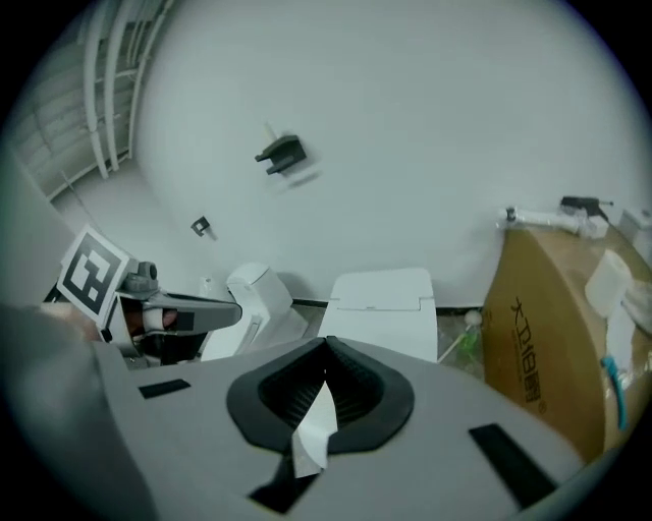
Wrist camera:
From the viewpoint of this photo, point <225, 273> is 67.9 in away.
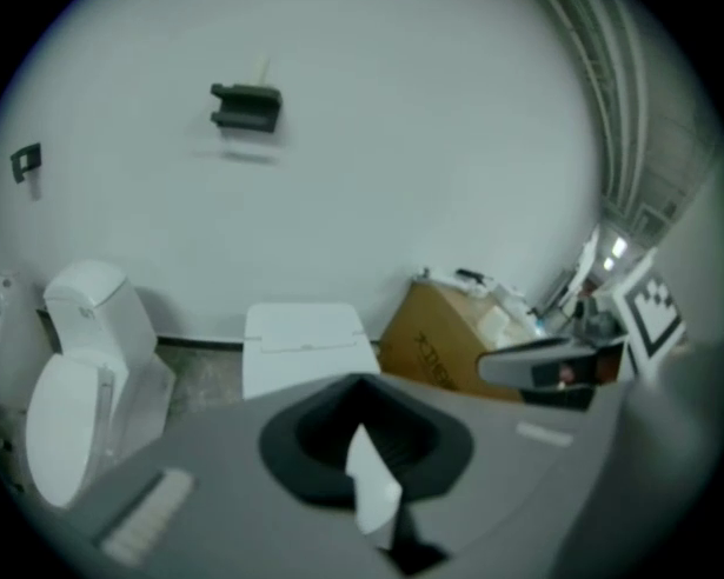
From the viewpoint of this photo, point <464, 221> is 29.9 in away.
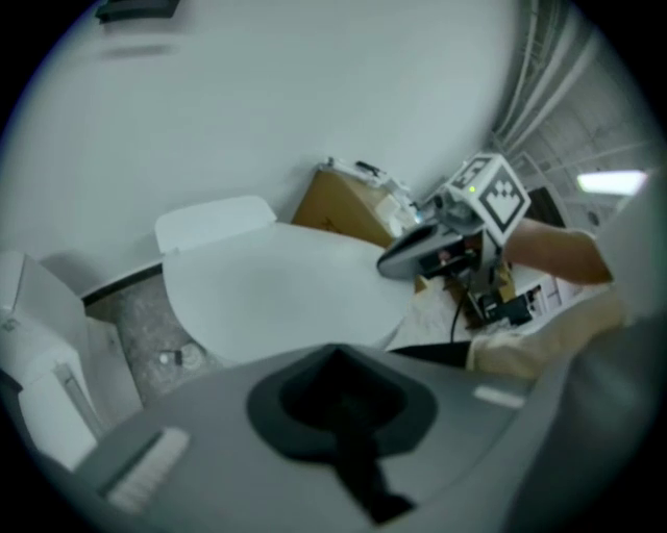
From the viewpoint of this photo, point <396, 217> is 32.2 in away.
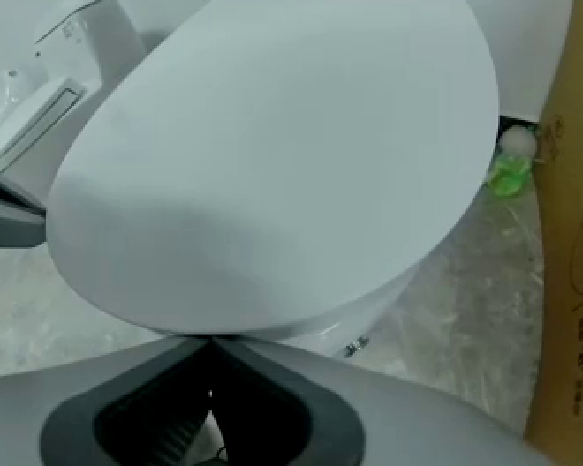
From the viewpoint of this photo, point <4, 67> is 37.0 in away.
